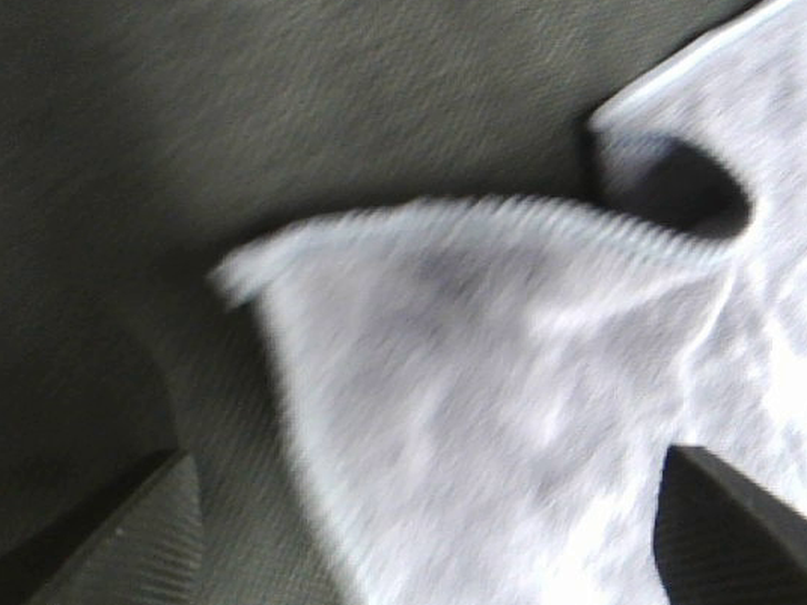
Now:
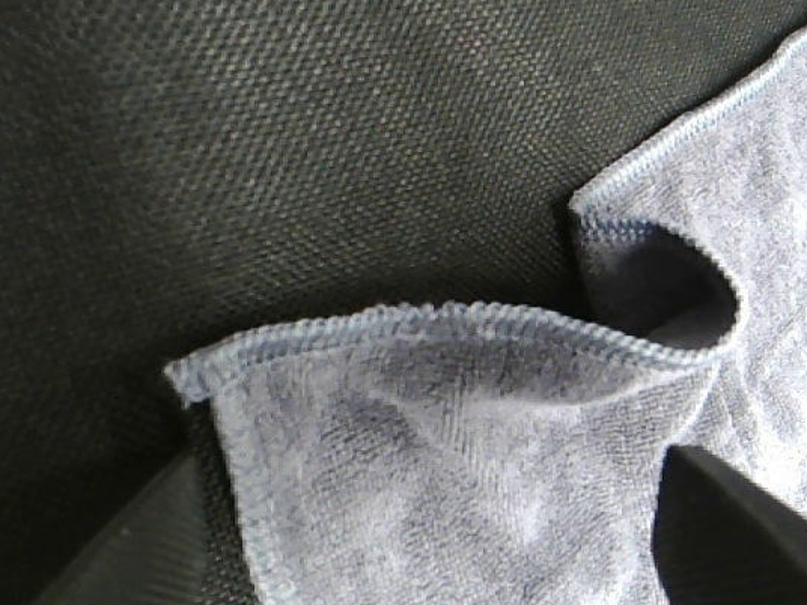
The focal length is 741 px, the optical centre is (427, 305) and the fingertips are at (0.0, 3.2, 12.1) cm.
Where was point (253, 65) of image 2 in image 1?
out of view
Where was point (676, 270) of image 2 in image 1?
[696, 181]
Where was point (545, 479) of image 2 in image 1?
[565, 385]
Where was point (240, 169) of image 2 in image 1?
[280, 76]
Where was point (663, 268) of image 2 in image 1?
[682, 180]
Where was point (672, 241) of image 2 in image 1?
[692, 153]
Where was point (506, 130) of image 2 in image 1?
[531, 44]
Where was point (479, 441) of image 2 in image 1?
[505, 344]
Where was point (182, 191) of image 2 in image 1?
[229, 97]
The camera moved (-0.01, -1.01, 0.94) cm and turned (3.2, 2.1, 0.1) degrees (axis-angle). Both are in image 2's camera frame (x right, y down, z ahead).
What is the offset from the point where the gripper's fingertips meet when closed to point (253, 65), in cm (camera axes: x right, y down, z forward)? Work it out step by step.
In image 1: out of view, so can't triangulate
Depth by eye ≈ 12.1 cm
Right of the camera = (x - centre x) × depth / focal length = (253 - 427) × 12.1 / 741 = -2.8 cm
Down from the camera = (y - centre y) × depth / focal length = (65 - 305) × 12.1 / 741 = -3.9 cm
From the fingertips = (right, down, depth) - fingertips = (-2.8, -3.9, 12.1) - (0.0, 3.2, 12.1) = (-2.8, -7.1, 0.0) cm
Between the fingers? no
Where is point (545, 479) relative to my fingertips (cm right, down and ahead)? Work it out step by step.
In image 1: (565, 385)
Lens distortion: small
Corrected for the turn = (565, 385) rotated by (-3.2, -2.1, -0.1) degrees = (538, 426)
Parallax in y = 426 - 479 = -53 px
Pixels from centre = 426 - 305 = 121 px
Depth = (focal length × move down - pixels from centre × move ahead) / parallax = (741 × (-1.01) - 121 × 0.94) / (-53) = (-748.41 - 113.74) / (-53) = -862.15 / (-53) = 16.3 cm
Right of the camera = (x - centre x) × depth / focal length = (545 - 427) × 16.3 / 741 = 2.6 cm
Down from the camera = (y - centre y) × depth / focal length = (479 - 305) × 16.3 / 741 = 3.8 cm
From the fingertips = (right, down, depth) - fingertips = (2.6, 3.8, 16.3) - (0.0, 3.2, 12.1) = (2.6, 0.6, 4.2) cm
Between the fingers? no
